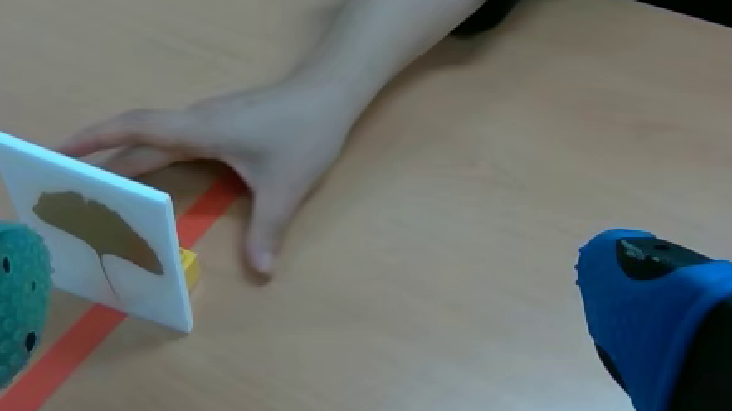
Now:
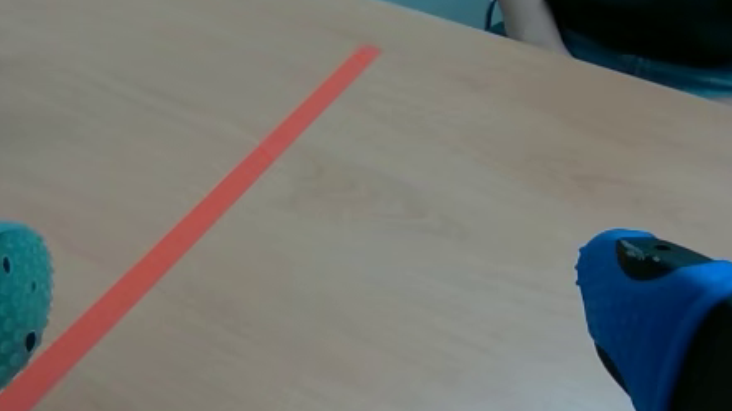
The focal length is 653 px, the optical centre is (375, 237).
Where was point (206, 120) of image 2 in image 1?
[247, 69]
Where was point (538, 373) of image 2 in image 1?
hidden
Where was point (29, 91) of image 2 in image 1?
[66, 44]
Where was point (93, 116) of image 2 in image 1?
[132, 68]
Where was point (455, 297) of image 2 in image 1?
[509, 249]
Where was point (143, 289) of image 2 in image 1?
[190, 242]
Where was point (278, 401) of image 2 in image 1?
[329, 355]
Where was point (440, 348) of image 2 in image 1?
[495, 302]
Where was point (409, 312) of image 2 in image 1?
[461, 264]
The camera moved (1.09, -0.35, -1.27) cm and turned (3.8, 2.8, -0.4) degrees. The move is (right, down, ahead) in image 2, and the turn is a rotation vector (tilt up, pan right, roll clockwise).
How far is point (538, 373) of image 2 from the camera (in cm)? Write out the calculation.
In image 1: hidden, so can't triangulate
Depth by eye ≈ 36.9 cm
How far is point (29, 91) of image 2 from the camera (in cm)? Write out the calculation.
In image 1: (66, 44)
Lens distortion: small
With the camera's turn undone = (66, 44) rotated by (-3.8, -2.8, 0.4) degrees = (33, 84)
Shift in y = 84 - 91 = -7 px, too small to triangulate
Depth by eye ≈ 51.2 cm
